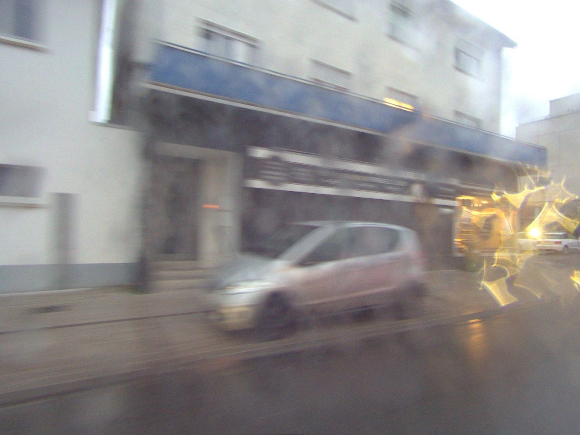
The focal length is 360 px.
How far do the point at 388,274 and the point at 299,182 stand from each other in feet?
12.5

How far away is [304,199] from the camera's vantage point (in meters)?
9.21

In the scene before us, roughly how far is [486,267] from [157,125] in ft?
39.4

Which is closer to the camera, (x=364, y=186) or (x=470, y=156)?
(x=364, y=186)

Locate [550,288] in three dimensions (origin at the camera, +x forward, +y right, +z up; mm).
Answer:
(8922, 6494, -1692)

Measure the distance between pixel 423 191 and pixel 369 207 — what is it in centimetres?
221

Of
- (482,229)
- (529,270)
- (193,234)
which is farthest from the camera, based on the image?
(482,229)

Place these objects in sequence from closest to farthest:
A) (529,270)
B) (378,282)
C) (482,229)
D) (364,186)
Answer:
(378,282)
(364,186)
(529,270)
(482,229)

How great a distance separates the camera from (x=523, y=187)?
35.0 m

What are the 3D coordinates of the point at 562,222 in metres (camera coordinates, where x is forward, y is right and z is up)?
(31.19, 23.78, -0.44)

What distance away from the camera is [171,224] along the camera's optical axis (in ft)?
28.8

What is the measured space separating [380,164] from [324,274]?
20.2ft

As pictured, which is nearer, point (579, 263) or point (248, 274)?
point (248, 274)

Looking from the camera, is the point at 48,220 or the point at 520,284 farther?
the point at 520,284

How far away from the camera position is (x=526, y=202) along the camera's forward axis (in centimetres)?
3475

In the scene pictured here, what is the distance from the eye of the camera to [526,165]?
1387 centimetres

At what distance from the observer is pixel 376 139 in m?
10.4

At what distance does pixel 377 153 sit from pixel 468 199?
4709 millimetres

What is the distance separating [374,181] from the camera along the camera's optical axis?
33.6 feet

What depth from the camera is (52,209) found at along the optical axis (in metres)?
7.34

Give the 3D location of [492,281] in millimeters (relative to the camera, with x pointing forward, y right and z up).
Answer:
(9454, 5360, -1631)

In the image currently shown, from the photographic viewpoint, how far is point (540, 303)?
24.4 ft

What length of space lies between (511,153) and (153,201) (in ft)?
42.2
